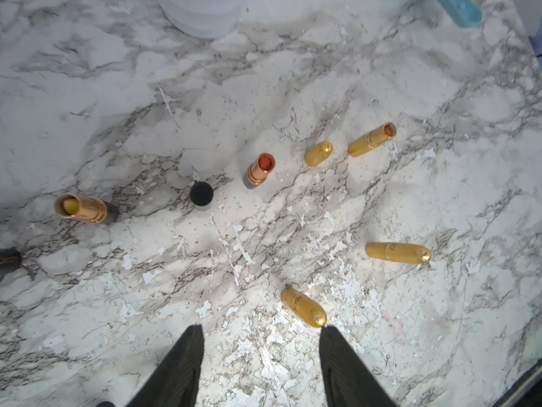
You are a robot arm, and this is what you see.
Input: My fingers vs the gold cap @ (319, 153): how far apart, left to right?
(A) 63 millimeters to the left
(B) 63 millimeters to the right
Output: (B) 63 millimeters to the right
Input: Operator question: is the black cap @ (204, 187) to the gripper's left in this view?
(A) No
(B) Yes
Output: (B) Yes
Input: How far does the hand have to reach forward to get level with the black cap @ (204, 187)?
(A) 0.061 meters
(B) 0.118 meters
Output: (B) 0.118 meters
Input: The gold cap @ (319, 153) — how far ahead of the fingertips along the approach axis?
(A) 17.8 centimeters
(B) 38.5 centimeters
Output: (A) 17.8 centimeters
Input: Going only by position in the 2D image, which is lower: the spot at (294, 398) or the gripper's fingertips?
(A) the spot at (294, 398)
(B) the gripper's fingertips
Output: (A) the spot at (294, 398)
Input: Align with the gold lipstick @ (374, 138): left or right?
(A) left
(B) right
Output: (B) right
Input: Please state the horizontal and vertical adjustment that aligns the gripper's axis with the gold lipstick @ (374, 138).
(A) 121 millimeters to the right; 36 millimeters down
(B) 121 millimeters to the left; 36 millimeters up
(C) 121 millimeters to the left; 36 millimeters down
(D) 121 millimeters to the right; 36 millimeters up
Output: (D) 121 millimeters to the right; 36 millimeters up
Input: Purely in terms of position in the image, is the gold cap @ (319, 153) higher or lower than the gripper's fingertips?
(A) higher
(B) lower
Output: (A) higher
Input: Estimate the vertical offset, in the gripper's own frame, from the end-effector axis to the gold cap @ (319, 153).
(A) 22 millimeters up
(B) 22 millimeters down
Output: (A) 22 millimeters up
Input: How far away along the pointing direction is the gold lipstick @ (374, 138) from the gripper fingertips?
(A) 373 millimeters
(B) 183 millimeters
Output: (B) 183 millimeters
